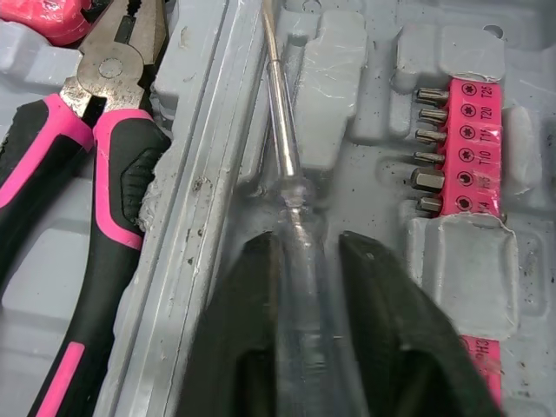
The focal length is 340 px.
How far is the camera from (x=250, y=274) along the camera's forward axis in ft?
0.26

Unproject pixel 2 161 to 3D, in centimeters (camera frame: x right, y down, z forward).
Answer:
(-8.3, -1.4, 10.0)

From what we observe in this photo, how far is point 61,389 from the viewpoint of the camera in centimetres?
8.2

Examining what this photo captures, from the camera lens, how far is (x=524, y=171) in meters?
0.10

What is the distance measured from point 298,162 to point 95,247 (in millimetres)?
61

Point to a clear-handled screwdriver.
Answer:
[282,147]

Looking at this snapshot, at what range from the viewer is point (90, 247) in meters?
0.09

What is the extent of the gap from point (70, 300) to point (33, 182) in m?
0.04

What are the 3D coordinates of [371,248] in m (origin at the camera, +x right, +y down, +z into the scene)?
(0.023, 0.010, 0.088)

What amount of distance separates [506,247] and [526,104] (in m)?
0.05

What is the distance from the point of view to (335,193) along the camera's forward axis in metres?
0.11

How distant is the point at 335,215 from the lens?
0.353 ft

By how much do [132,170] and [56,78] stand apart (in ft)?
0.16

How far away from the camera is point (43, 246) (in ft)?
0.34

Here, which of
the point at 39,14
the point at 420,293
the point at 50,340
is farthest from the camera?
the point at 39,14

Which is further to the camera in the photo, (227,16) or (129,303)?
(227,16)

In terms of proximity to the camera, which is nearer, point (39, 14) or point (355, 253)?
point (355, 253)

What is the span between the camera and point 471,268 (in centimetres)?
9.1
